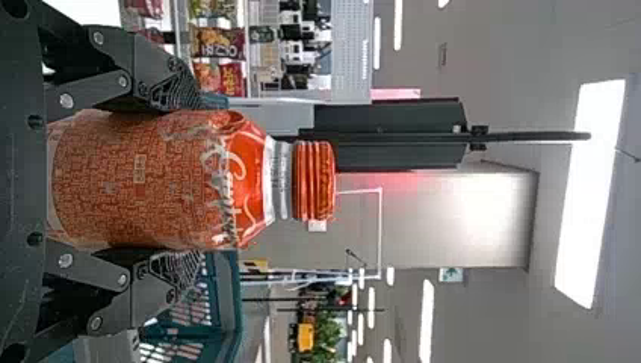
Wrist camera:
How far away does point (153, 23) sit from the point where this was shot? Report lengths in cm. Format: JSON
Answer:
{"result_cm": 156}
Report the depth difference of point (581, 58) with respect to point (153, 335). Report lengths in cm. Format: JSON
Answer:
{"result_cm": 129}
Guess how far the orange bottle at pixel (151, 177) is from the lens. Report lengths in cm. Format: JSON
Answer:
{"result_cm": 12}
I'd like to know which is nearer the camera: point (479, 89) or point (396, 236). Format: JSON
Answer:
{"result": "point (396, 236)"}
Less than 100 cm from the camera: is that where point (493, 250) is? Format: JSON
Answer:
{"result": false}
